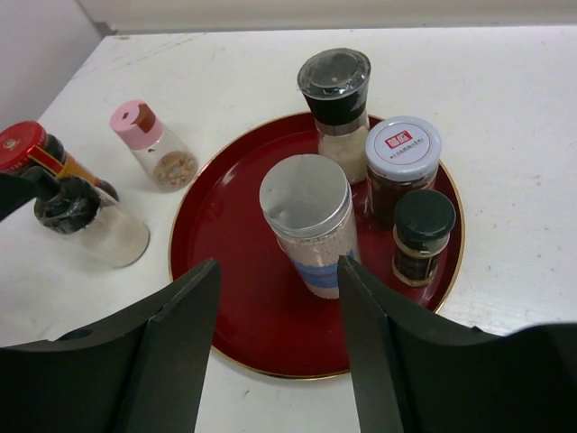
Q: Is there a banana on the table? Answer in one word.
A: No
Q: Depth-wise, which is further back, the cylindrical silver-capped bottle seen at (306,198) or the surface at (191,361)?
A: cylindrical silver-capped bottle seen at (306,198)
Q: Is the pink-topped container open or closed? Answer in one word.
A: Closed
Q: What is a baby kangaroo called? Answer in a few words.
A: A joey
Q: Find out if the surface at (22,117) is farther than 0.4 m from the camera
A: Yes.
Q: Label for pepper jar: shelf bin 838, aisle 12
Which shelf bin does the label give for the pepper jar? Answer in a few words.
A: Shelf bin 838
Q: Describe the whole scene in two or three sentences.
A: A round, dark red tray sits on a white surface, holding several capped jars and bottles. More containers stand to the left of the tray, including one with a pink top and one with a red top. Black gripper fingers reach in from the bottom of the picture.
